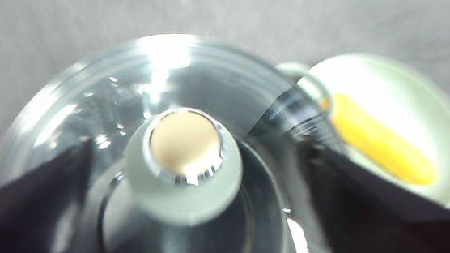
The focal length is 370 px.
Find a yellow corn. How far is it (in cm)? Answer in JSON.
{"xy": [366, 134], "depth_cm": 40.6}
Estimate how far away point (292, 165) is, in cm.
29.2
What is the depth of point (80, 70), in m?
0.294
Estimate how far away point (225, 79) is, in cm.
32.2
